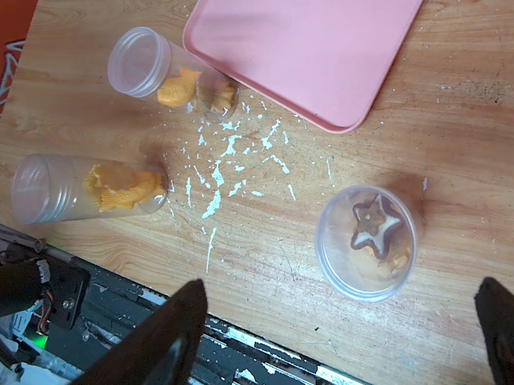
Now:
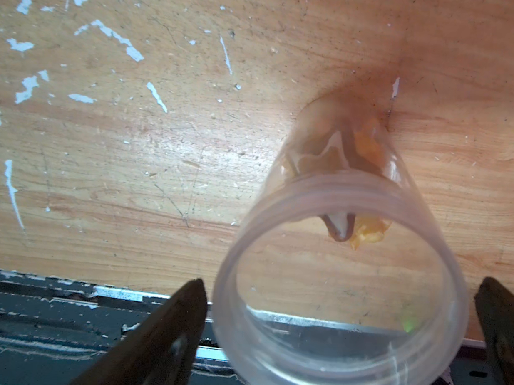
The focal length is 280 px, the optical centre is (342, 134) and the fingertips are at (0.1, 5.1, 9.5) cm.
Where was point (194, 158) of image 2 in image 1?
[304, 230]
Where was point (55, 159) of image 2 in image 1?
[235, 228]
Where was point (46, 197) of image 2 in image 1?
[224, 252]
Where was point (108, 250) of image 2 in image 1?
[244, 295]
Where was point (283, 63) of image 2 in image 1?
[358, 171]
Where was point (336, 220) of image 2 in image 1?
[376, 241]
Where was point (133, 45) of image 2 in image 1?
[286, 165]
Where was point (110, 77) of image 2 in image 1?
[272, 182]
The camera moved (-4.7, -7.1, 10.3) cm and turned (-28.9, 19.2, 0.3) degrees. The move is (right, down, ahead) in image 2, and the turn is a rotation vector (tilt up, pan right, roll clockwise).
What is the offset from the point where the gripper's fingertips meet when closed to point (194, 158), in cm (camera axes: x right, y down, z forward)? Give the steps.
Same point in image 1: (304, 230)
Lens distortion: small, but non-square pixels can throw off triangulation
Depth: about 18.5 cm
Right of the camera = (x - centre x) * depth / focal length = (194 - 342) * 18.5 / 280 = -9.8 cm
Down from the camera = (y - centre y) * depth / focal length = (158 - 134) * 18.5 / 280 = 1.6 cm
From the fingertips = (right, down, depth) - fingertips = (-9.8, 1.6, 18.5) - (0.1, 5.1, 9.5) = (-9.9, -3.5, 9.0) cm
If I closed now, would that point be between the fingertips? no
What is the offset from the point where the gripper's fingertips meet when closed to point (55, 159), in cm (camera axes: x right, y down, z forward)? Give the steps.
Same point in image 1: (235, 228)
Lens distortion: small, but non-square pixels can throw off triangulation
Depth: about 18.5 cm
Right of the camera: about -19.0 cm
Down from the camera: about 1.5 cm
From the fingertips = (right, down, depth) - fingertips = (-19.0, 1.5, 18.5) - (0.1, 5.1, 9.5) = (-19.1, -3.6, 9.0) cm
If I closed now, would that point be between the fingertips? no
